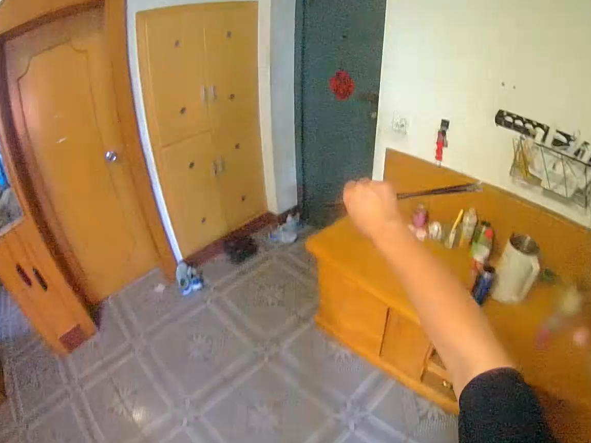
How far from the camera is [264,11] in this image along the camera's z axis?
5.743 feet

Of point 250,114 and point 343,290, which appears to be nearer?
point 343,290

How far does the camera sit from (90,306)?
1.863m

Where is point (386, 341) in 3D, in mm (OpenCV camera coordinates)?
(433, 597, 1439)

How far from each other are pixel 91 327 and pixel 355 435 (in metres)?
1.788

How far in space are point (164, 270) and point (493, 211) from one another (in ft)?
6.744

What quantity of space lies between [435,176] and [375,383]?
1080mm

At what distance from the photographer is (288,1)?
5.637 feet

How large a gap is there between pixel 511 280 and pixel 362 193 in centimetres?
88.0

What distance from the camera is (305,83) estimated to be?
2.055 meters

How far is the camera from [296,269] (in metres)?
2.208

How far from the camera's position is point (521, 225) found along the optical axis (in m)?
1.033

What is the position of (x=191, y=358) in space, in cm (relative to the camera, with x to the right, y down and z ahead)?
(-64.0, 77.6, 165.9)

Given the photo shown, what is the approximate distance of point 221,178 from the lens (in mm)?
2121

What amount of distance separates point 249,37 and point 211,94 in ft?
1.493

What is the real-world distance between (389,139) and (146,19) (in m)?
1.494

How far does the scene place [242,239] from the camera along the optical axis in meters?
2.390

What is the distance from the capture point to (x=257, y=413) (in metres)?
1.377

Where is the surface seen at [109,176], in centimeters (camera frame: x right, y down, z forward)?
(-128.8, -30.9, 188.5)
